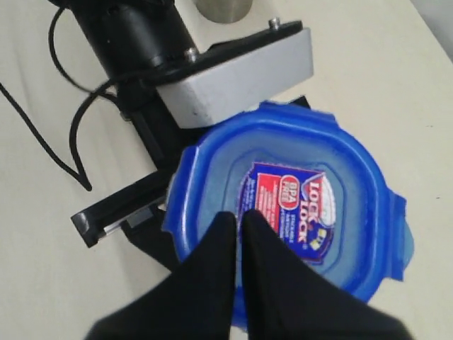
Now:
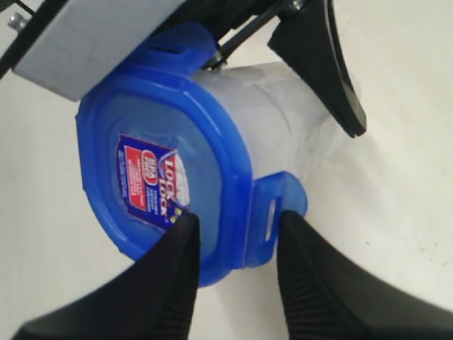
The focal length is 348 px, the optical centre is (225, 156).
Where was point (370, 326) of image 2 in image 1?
on the gripper
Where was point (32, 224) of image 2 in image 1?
out of view
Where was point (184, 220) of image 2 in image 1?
on the gripper
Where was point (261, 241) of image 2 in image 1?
moved
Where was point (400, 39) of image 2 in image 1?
[327, 88]
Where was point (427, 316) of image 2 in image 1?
on the gripper
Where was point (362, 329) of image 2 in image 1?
on the gripper
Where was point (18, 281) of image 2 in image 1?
out of view
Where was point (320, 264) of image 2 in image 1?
on the gripper
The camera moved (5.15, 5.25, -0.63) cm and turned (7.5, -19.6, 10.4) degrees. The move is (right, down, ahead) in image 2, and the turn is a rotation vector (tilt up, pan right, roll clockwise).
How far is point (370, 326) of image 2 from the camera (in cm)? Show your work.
Same point in image 1: it moves with the camera, so can't triangulate
Depth ≈ 5.3 cm
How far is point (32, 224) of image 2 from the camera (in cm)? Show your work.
Same point in image 1: out of view, so can't triangulate
Depth ≈ 36.3 cm
